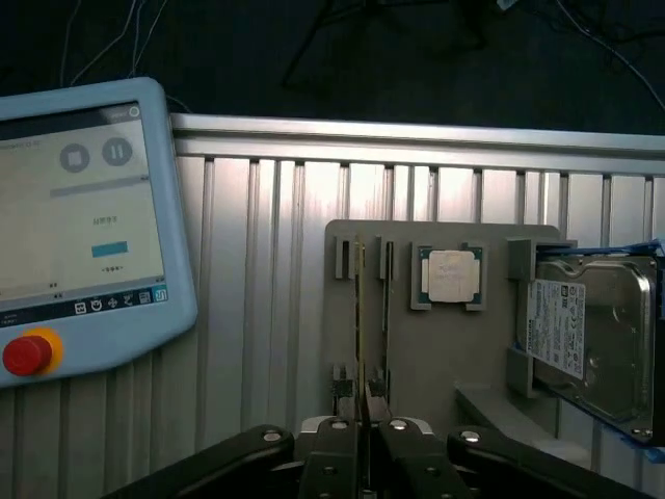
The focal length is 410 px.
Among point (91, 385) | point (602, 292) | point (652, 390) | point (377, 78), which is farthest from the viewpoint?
point (377, 78)

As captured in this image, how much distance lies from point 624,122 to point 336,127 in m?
1.254

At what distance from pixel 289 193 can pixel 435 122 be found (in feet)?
3.081

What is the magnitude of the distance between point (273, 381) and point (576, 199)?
0.317 meters

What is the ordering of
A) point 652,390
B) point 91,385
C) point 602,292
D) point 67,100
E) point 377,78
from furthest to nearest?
point 377,78
point 91,385
point 67,100
point 602,292
point 652,390

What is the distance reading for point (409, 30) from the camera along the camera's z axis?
118.5cm

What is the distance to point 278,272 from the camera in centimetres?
36.0

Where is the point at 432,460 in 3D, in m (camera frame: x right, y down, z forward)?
(0.022, 0.044, 0.088)

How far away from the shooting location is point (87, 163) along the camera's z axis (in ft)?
1.076

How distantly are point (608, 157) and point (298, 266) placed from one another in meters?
0.301

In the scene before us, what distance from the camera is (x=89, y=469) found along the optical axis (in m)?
0.355

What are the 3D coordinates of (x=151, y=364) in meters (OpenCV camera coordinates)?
(-0.158, 0.096, 0.357)

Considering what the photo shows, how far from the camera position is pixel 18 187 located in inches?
12.87

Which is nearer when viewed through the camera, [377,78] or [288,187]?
[288,187]

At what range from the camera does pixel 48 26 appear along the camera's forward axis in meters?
1.206

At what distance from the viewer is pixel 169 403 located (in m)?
0.357

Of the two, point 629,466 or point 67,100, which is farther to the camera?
point 629,466

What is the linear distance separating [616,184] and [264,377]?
1.189ft

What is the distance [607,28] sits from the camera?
1.224 metres

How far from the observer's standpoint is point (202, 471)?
8.3cm

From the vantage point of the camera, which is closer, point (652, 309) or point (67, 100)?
point (652, 309)

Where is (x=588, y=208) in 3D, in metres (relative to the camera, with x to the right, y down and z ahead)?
(0.234, -0.042, 0.369)

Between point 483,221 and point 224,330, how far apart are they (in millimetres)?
248
